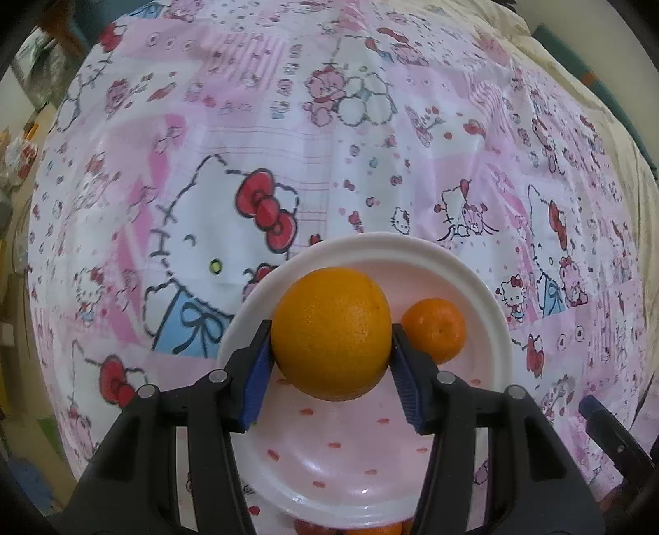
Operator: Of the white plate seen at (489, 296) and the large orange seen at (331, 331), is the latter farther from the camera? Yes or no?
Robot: No
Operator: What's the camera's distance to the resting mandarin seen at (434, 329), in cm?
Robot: Approx. 13.7 centimetres
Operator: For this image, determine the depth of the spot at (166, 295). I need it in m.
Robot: Approx. 0.127 metres
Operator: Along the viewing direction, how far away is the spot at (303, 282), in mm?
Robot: Approx. 102 millimetres
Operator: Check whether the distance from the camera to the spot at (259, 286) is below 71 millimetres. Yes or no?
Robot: No
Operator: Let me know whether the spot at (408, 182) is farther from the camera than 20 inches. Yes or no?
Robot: No
